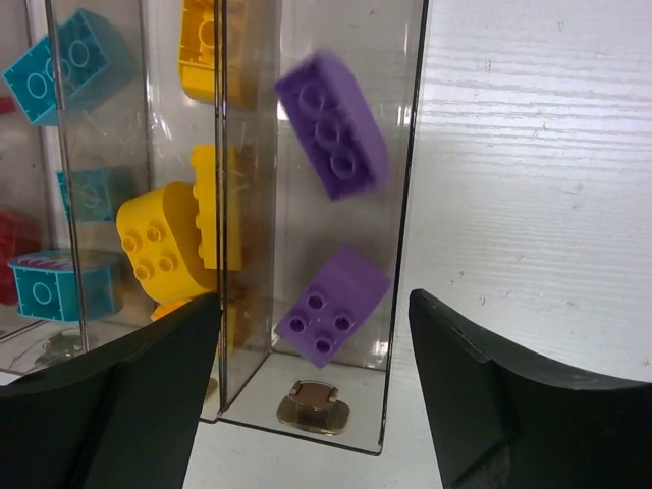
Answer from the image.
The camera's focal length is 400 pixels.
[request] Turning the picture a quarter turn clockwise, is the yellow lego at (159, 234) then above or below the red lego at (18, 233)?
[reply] below
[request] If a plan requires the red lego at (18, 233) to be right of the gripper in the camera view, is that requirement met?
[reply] no
